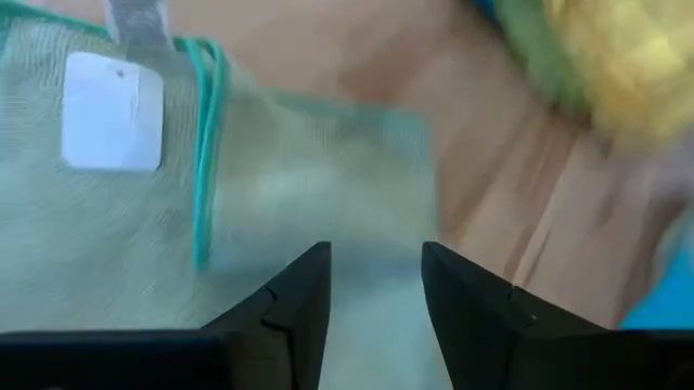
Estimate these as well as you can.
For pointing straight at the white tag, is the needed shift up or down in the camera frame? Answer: It's up.
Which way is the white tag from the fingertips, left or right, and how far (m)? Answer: 0.121 m left, approximately.
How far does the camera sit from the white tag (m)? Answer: Close to 0.161 m.
